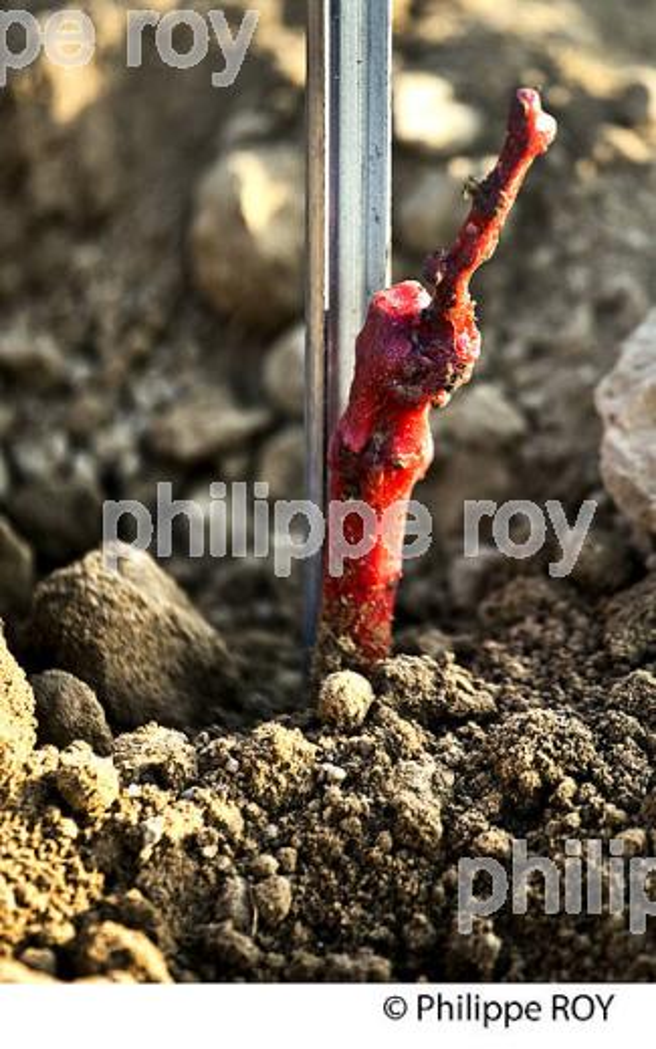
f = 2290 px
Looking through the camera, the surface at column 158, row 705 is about 16.3 in away.
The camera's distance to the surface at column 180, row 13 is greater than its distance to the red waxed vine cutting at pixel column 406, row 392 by 6.2 in.
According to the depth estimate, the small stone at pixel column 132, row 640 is 16.3 in from the camera.
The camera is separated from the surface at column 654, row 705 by 15.6 in.
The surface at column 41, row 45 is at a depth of 21.4 in.
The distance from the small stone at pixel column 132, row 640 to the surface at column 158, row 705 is 0.5 in.
